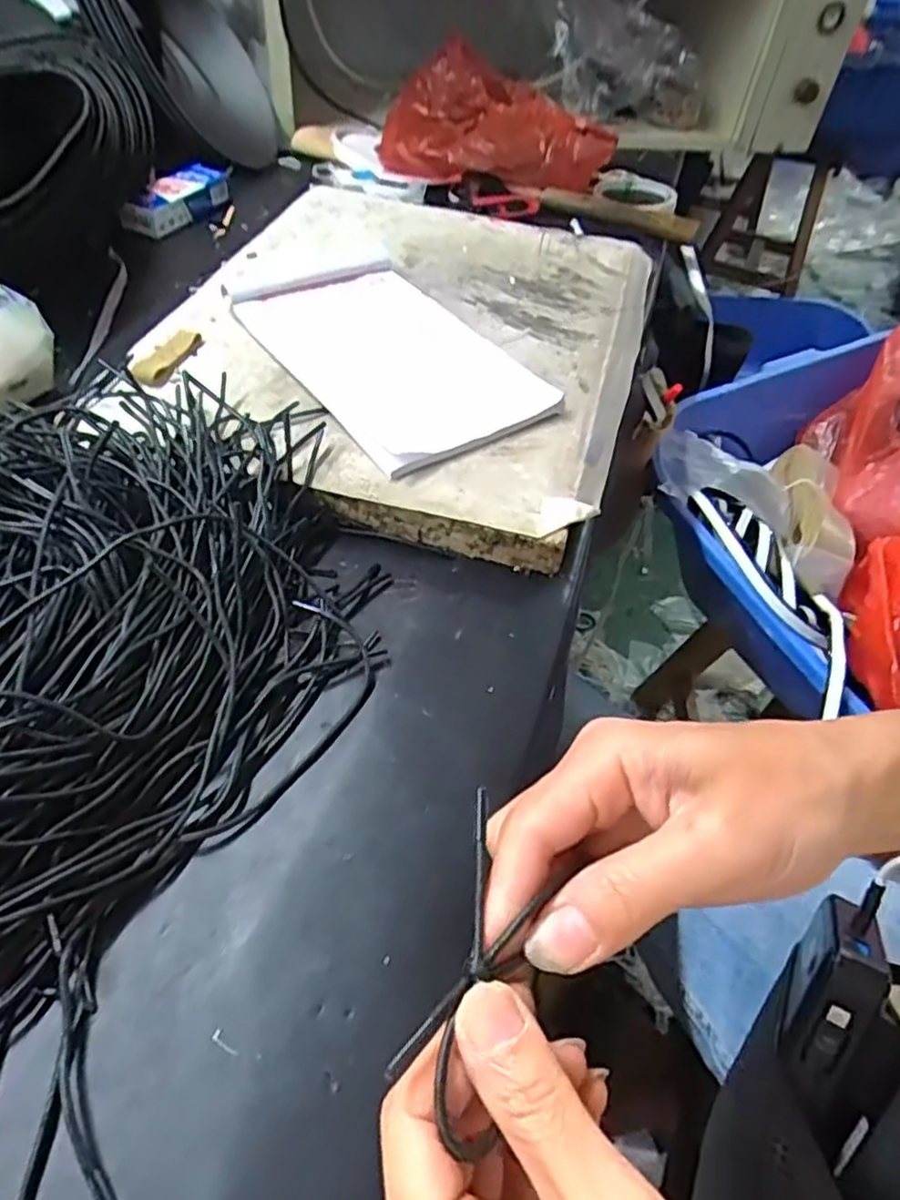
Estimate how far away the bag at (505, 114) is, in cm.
77.0
